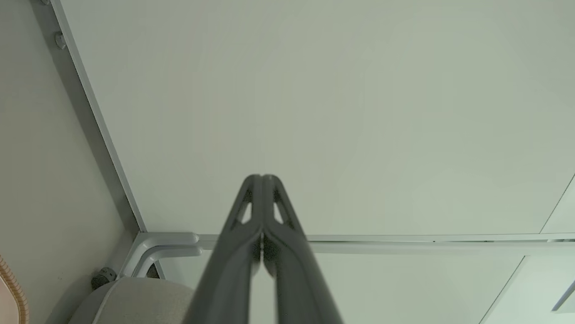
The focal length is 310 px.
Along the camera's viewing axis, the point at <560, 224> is 84.1 cm out.
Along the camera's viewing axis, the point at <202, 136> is 69.7 cm out.
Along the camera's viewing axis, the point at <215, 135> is 69.5 cm out.
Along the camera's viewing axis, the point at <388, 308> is 106.1 cm out.
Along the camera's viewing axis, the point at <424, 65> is 60.7 cm out.
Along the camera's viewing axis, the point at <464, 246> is 88.6 cm out.
